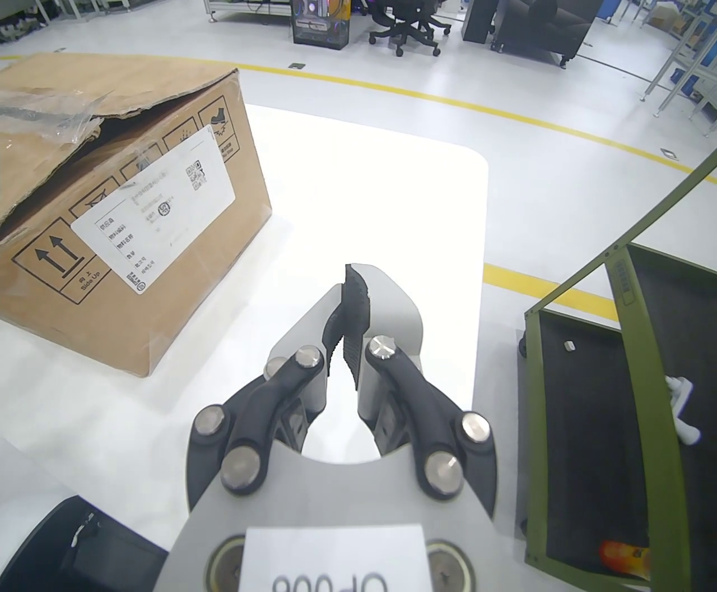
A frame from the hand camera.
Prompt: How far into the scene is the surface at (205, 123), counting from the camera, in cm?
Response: 21.1 centimetres

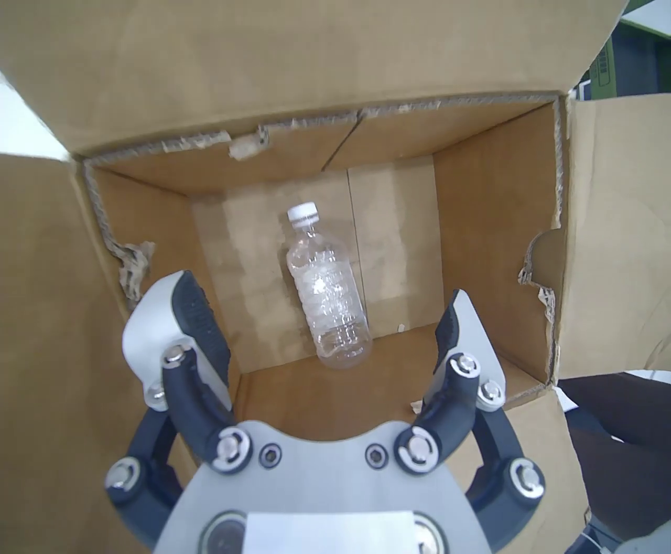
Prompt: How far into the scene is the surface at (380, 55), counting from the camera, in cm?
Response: 11.6 centimetres

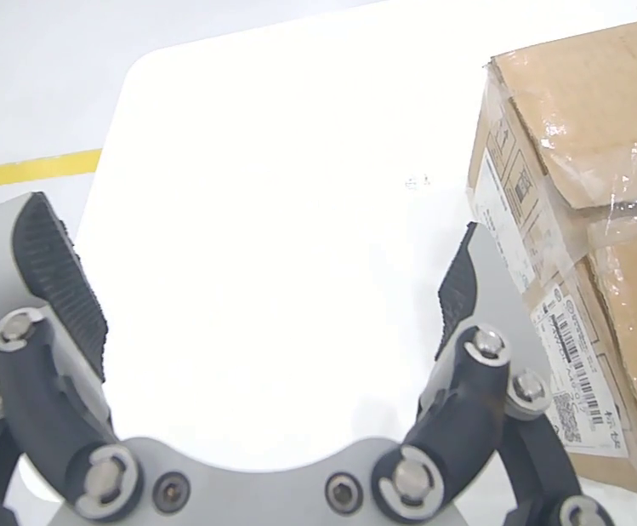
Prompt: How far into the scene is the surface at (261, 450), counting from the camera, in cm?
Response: 36.0 centimetres

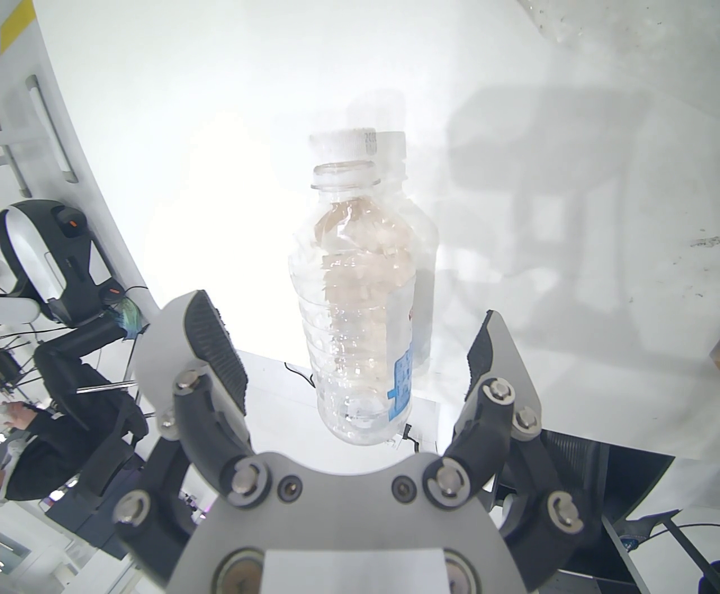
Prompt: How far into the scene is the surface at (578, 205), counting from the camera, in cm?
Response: 11.7 centimetres

